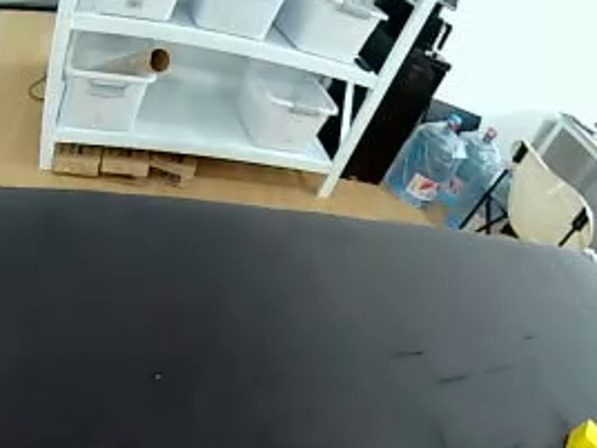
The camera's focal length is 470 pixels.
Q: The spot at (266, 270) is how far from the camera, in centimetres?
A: Approximately 41.6 cm
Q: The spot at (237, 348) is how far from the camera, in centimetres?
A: Approximately 33.8 cm
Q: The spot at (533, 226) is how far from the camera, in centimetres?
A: Approximately 165.6 cm
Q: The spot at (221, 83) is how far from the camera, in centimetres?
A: Approximately 201.3 cm
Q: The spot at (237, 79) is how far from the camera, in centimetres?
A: Approximately 201.8 cm
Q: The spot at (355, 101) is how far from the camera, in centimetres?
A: Approximately 193.3 cm
